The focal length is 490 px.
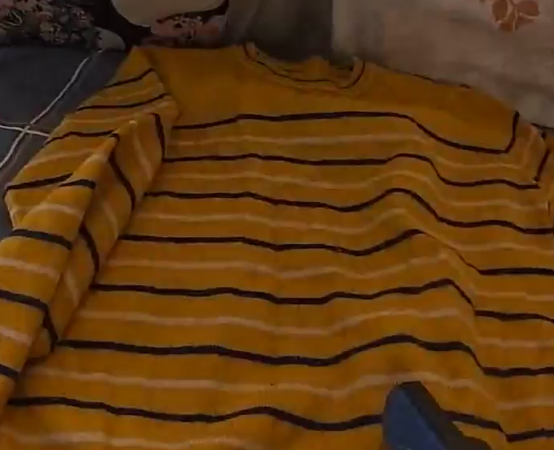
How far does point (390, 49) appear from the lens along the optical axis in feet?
1.552

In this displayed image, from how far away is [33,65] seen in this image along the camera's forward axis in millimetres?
423

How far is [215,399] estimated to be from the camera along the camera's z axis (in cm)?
22.8

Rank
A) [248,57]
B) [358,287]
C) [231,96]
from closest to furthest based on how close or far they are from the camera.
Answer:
[358,287] < [231,96] < [248,57]

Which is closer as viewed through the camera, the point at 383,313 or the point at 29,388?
the point at 29,388

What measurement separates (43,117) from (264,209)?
0.212 meters

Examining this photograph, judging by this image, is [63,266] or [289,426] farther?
[63,266]

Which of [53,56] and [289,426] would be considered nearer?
[289,426]

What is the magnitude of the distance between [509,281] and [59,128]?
13.82 inches

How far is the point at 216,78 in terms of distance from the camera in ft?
1.360

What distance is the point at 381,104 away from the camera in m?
0.388

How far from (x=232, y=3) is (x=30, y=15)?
212mm

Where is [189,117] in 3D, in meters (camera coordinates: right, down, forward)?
(-0.070, -0.088, 0.390)

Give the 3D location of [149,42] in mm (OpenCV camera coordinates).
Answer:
(-122, -185, 458)

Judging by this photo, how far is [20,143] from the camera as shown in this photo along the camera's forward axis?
0.352 meters

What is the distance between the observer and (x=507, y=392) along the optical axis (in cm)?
25.9

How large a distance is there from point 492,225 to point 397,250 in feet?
0.341

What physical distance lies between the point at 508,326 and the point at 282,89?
253 millimetres

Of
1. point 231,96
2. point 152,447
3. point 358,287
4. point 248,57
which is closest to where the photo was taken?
point 152,447

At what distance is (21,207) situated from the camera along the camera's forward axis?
0.953ft

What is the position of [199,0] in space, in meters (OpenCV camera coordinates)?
(-0.065, -0.211, 0.422)

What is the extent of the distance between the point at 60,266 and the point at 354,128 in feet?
0.786

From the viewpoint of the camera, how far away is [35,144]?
13.92 inches
